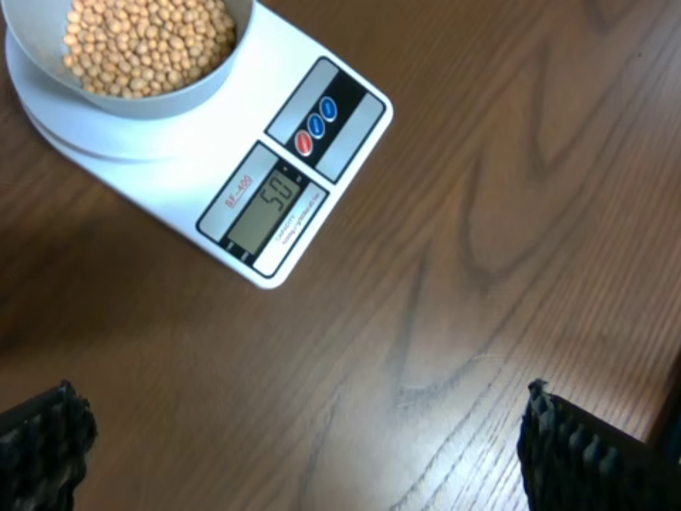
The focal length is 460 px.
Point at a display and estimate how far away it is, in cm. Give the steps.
Position in the image: (275, 196)
Endpoints: (240, 245), (288, 178)
Span in the image = sqrt((288 - 240)^2 + (245 - 178)^2) = 82 px
Actual span ≈ 5.1 cm
Depth = focal length * actual span / span in the image = 460 * 5.1 / 82 = 28.6 cm
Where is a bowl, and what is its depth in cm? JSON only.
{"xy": [40, 40], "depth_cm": 22.9}
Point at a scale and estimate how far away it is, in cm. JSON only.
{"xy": [239, 169], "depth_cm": 27.7}
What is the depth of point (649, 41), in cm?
36.6
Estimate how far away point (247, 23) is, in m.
0.234
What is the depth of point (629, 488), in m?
0.068
